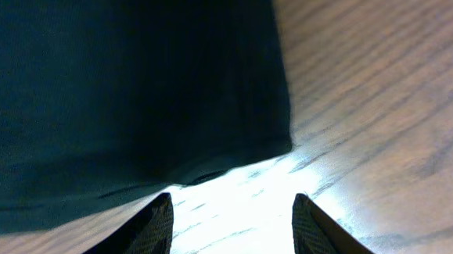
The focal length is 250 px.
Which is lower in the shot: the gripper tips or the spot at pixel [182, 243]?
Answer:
the spot at pixel [182, 243]
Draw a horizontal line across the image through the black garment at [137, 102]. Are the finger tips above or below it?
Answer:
below
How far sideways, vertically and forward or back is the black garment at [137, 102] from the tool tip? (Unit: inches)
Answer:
1.5 inches to the left, 1.4 inches up, 1.0 inches forward
